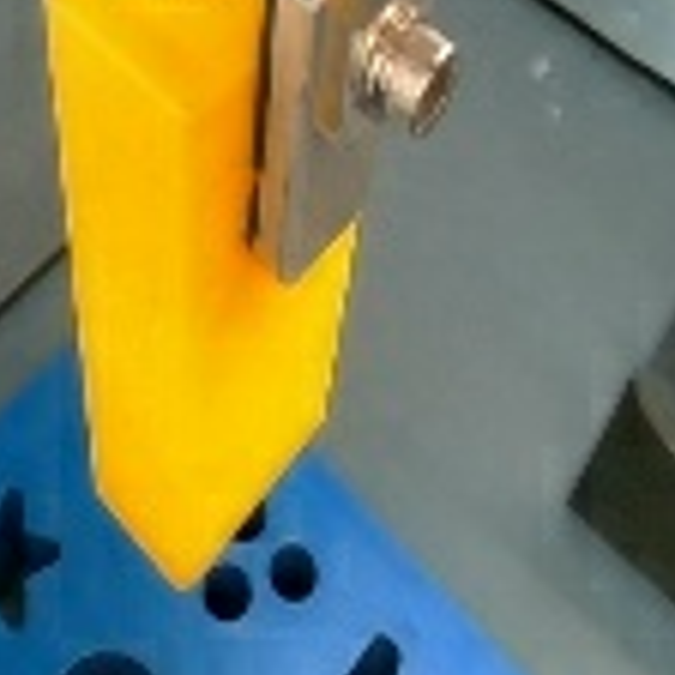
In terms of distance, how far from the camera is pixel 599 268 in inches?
20.76

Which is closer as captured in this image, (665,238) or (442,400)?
(442,400)

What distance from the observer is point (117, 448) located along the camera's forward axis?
0.607ft

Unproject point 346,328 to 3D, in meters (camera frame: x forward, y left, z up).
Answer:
(0.484, -0.003, 0.003)

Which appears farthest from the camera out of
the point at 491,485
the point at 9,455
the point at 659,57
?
the point at 659,57

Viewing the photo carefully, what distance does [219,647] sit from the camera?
0.343 metres

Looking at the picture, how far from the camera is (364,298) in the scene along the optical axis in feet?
1.623

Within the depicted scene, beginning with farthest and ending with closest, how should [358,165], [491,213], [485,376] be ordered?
[491,213] > [485,376] > [358,165]

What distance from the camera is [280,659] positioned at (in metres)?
0.345

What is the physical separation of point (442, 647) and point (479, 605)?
6.9 cm

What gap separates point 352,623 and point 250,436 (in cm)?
18.4

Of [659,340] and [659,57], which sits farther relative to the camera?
[659,57]

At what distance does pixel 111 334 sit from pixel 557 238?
40.5 centimetres

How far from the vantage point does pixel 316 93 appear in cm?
12.3

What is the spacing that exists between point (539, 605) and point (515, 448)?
0.061 m

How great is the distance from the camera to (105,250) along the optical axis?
149 millimetres

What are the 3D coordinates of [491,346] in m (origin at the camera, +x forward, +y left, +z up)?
(0.492, -0.075, -0.004)

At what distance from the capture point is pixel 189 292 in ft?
0.469

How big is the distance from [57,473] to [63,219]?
0.154 metres

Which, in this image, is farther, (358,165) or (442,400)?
(442,400)

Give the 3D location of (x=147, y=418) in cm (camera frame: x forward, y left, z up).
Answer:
(16.9, 3.4, -1.1)

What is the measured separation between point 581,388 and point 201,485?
1.124 feet

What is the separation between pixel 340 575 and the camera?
36.5cm
